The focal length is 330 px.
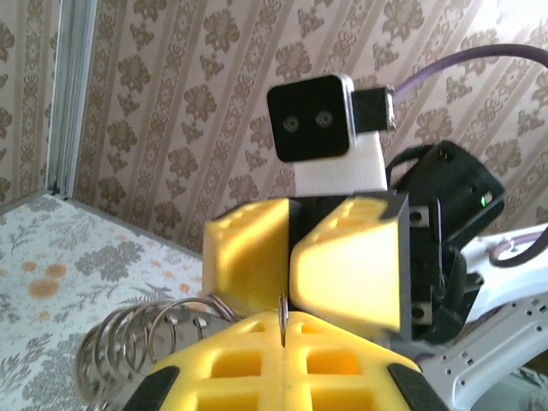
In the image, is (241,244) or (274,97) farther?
(274,97)

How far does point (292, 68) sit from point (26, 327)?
1.902ft

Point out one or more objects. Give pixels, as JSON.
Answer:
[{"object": "keyring", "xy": [282, 310]}]

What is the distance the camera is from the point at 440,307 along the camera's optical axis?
0.815 feet

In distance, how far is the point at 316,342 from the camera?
0.239 ft

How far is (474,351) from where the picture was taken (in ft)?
1.356

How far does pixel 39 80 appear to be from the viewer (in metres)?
0.611

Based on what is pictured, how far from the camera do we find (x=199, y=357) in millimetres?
67

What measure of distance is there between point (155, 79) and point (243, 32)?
19.7 centimetres

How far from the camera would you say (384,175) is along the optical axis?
0.576ft

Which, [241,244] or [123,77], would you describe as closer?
[241,244]

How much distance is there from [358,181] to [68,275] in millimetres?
558

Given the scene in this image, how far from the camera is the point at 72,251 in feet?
1.965

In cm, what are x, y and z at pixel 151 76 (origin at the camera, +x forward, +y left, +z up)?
(64.7, 24.6, 25.3)

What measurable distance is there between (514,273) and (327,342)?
0.297 m

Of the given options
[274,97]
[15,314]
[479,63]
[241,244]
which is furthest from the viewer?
[479,63]

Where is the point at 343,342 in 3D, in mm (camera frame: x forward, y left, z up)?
(72, -15, -30)

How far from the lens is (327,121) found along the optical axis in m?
0.170
